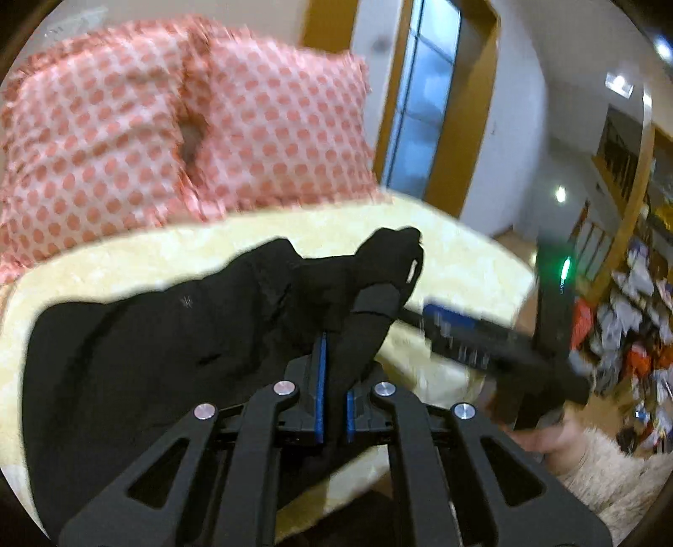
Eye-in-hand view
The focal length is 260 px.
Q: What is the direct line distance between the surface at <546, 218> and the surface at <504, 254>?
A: 4274 millimetres
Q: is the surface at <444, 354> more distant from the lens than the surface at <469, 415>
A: yes
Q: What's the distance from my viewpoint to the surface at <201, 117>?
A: 416 millimetres
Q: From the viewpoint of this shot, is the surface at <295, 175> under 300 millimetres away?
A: no
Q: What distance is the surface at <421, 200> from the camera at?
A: 1834 millimetres
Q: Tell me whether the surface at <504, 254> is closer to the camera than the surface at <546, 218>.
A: yes
